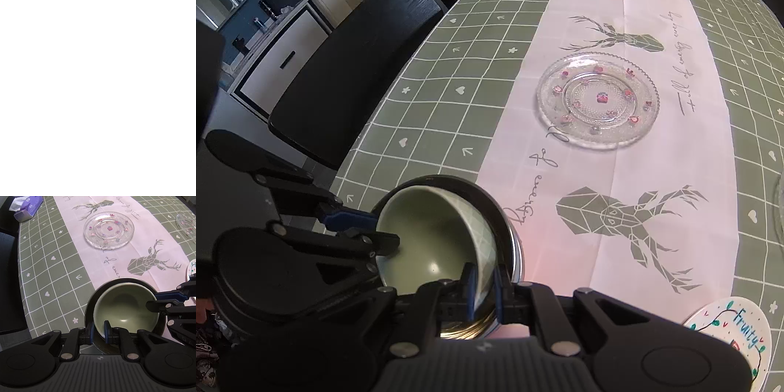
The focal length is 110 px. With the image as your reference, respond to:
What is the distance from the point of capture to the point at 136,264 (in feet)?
0.887

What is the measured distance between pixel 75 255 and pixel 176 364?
31.5cm

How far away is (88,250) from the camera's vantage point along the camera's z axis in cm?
29.6

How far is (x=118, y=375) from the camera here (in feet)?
0.143

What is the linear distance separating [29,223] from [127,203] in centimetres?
43.4

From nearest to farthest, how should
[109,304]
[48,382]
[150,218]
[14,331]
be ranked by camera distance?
[48,382] < [109,304] < [14,331] < [150,218]

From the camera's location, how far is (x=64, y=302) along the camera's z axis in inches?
10.92

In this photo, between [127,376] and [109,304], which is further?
[109,304]

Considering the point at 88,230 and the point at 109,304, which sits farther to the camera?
the point at 88,230

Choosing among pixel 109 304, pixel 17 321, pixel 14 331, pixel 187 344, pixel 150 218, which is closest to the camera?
pixel 187 344

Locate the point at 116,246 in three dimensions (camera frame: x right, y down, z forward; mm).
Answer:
(51, -130, 287)

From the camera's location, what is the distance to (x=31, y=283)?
302 mm

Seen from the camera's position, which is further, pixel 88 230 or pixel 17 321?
pixel 88 230

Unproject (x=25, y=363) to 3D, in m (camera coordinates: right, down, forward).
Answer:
(-0.042, 0.039, 0.045)

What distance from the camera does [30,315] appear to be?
0.280 metres

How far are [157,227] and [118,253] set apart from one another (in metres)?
0.183

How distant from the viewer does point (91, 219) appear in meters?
0.317

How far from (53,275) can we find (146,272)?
9.77 inches

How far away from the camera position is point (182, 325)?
0.076 metres

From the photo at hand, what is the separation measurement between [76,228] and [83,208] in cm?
12.0

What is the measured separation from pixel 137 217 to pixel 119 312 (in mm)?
331

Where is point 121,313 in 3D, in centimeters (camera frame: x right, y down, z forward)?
(3.8, 3.1, 17.7)

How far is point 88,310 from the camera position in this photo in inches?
6.76
